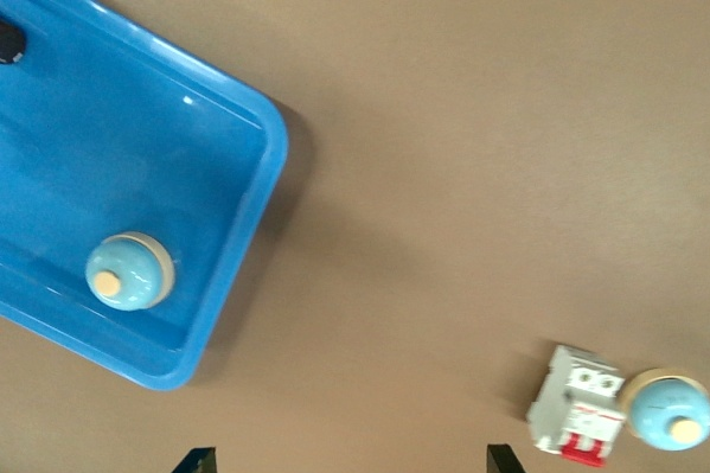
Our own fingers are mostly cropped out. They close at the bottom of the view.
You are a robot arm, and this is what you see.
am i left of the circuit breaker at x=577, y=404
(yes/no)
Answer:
Yes.
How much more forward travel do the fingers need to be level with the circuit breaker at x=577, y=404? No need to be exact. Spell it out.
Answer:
Fifteen centimetres.
